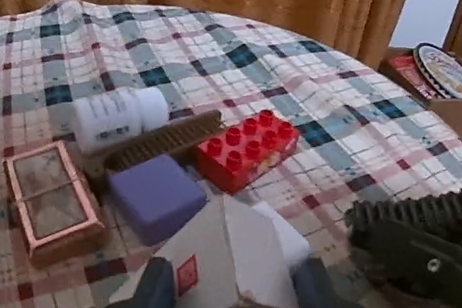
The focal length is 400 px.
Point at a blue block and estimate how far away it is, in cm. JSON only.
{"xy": [156, 195], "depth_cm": 20.1}
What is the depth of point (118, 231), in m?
0.203
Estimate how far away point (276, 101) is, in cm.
30.7
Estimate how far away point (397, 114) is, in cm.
30.5
